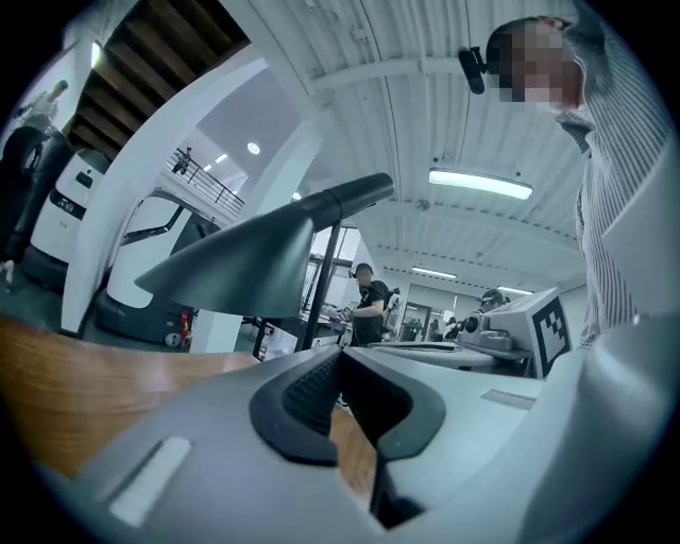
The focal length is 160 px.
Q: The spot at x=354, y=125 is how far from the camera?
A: around 148.0 centimeters
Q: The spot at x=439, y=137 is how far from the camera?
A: around 126.3 centimeters
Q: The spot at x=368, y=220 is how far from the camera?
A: around 321.7 centimeters
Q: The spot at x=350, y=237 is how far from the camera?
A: around 563.8 centimeters
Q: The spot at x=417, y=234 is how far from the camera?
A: around 324.1 centimeters
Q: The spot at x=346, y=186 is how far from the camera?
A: around 19.9 centimeters
